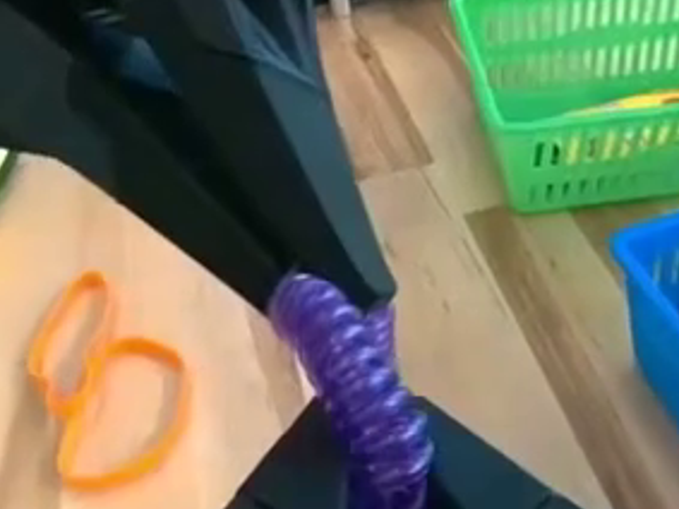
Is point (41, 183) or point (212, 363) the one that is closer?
point (212, 363)

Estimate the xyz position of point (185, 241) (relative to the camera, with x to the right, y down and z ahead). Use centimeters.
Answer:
(-2.2, -0.2, 11.1)

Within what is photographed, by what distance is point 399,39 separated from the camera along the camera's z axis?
471mm

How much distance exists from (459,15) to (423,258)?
4.64 inches

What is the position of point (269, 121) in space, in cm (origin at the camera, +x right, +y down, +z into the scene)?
(-1.0, -1.8, 10.6)

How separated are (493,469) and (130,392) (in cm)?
24.6

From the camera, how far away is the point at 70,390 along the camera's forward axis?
307 millimetres

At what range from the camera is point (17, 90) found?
11.2 centimetres

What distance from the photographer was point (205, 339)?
0.318m

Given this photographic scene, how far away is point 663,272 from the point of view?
26.8cm

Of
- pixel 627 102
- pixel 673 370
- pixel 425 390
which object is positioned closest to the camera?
pixel 673 370

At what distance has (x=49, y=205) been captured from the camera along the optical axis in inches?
15.47

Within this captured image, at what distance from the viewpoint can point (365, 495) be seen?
0.082 m

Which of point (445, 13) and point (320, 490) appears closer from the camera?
point (320, 490)

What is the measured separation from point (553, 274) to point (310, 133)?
0.767 feet

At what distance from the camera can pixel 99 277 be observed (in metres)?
0.347

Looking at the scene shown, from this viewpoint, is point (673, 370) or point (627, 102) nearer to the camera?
point (673, 370)

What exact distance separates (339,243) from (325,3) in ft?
1.413

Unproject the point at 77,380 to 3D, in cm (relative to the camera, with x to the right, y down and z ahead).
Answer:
(-10.6, 5.1, 30.9)

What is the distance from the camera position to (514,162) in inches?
12.91

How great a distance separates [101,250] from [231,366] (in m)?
0.100

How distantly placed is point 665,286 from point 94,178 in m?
0.218

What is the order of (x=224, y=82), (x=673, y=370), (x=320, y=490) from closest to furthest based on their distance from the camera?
(x=320, y=490)
(x=224, y=82)
(x=673, y=370)
